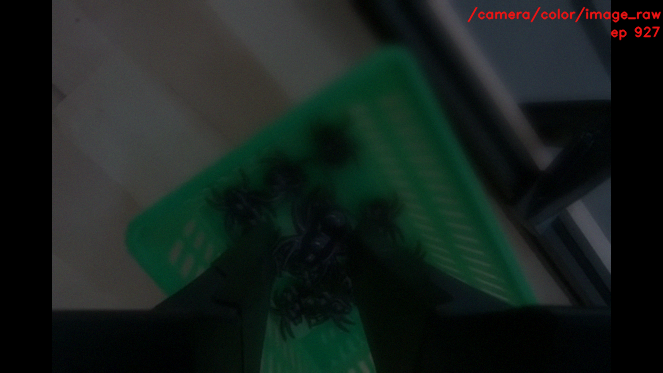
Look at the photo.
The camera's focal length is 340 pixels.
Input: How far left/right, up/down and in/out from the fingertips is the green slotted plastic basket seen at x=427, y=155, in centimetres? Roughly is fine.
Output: You'd move 5 centimetres to the right, 2 centimetres up and 3 centimetres forward.
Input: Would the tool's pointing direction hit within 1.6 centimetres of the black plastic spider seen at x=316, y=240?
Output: No
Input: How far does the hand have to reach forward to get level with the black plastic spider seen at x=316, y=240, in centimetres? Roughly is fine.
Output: Roughly 5 centimetres.
